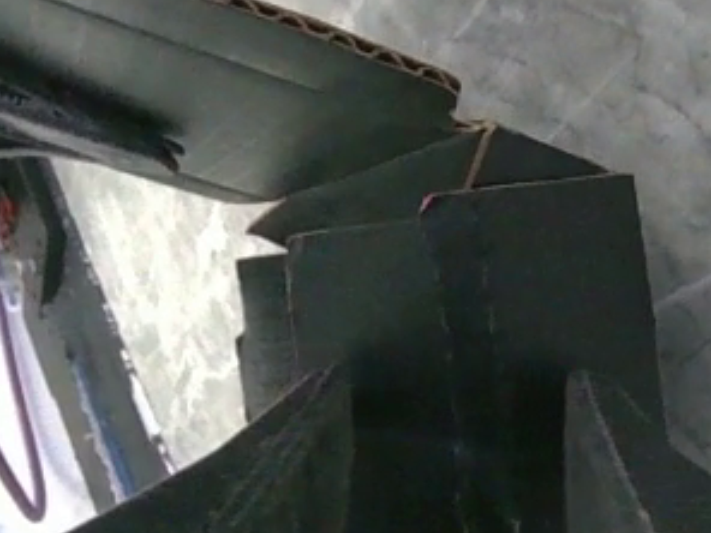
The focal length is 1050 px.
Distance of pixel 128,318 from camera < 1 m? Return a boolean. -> true
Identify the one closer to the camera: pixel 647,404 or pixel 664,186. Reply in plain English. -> Of pixel 647,404 and pixel 664,186, the shallower in depth is pixel 647,404.
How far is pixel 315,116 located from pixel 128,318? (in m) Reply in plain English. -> Pixel 315,116 and pixel 128,318 sit about 0.333 m from each other.
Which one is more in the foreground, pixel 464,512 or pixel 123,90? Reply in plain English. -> Of pixel 464,512 and pixel 123,90, the lower depth value goes to pixel 464,512.
